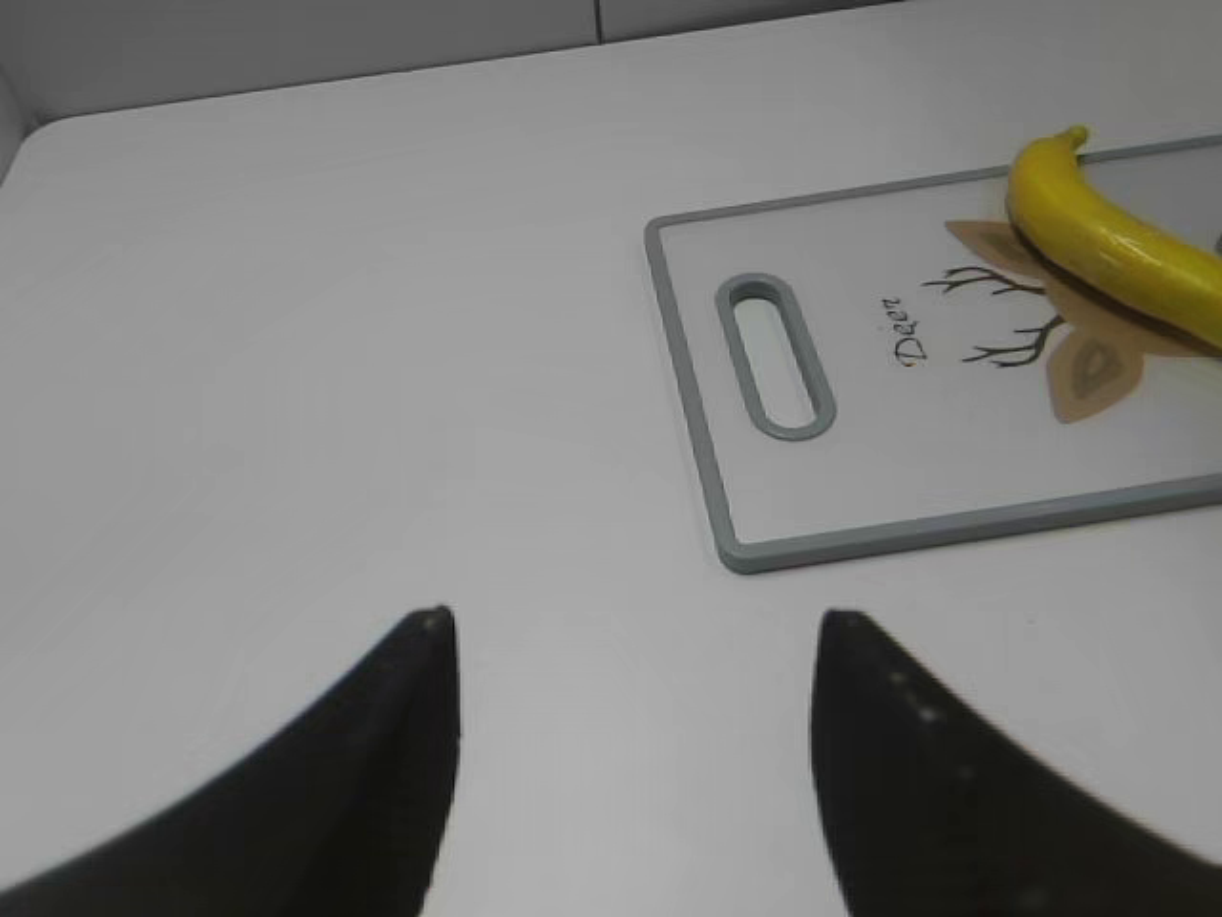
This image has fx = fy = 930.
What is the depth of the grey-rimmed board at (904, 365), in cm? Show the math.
True size ≈ 22.4 cm
Opposite edges: (682, 399), (1158, 328)
Size in pixels = sqrt((1158 - 682)^2 + (399 - 328)^2) = 481 px
Distance from the camera = focal length * true size / size in pixels = 930 * 22.4 / 481 = 43.3 cm
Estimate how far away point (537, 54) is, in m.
0.65
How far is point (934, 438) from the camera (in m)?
0.41
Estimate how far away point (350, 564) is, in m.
0.40
